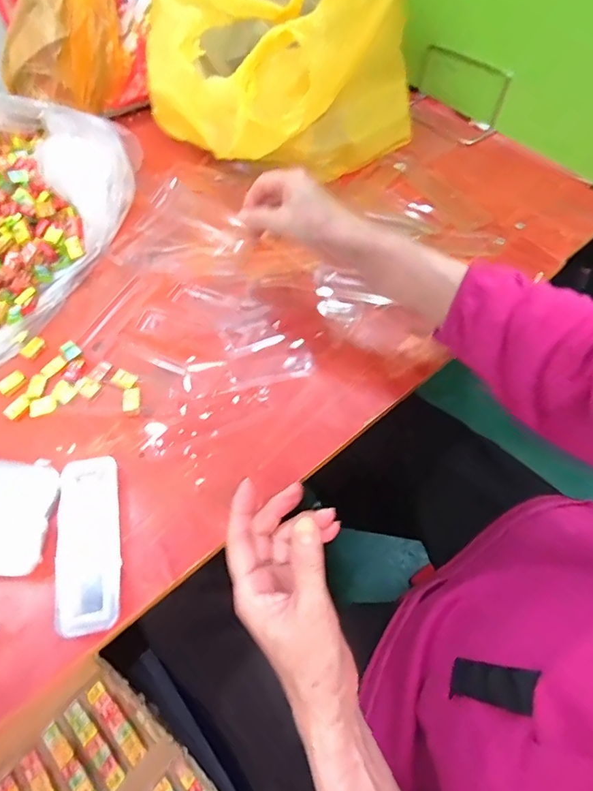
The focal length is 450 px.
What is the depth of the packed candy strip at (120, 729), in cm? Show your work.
Opposite edges: (90, 687), (140, 759)
Actual span ≈ 12.7 cm
Span in pixels = √((140 - 90)² + (759 - 687)²) = 88 px
Distance = focal length × actual span / span in pixels = 450 × 12.7 / 88 = 64.9 cm
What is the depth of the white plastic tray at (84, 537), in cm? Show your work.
Opposite edges: (88, 459), (88, 635)
Actual span ≈ 15.1 cm
Span in pixels = 635 - 459 = 176 px
Distance = focal length × actual span / span in pixels = 450 × 15.1 / 176 = 38.6 cm
